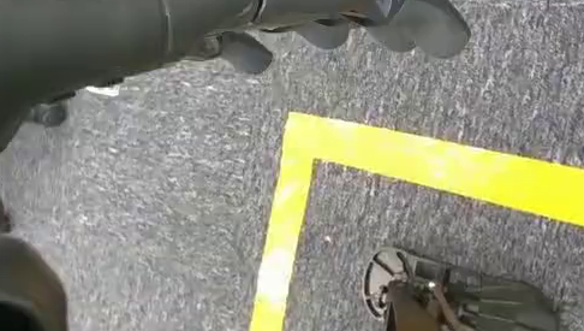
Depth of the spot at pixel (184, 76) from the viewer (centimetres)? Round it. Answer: approximately 89 centimetres
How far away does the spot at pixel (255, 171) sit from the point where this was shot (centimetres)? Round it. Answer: approximately 80 centimetres
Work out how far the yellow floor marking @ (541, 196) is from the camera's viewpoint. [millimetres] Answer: approximately 539 millimetres
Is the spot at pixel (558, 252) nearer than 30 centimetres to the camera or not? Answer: no
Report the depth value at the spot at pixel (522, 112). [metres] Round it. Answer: approximately 0.56 metres
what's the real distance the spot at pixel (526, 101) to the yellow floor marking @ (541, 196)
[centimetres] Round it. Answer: approximately 10 centimetres
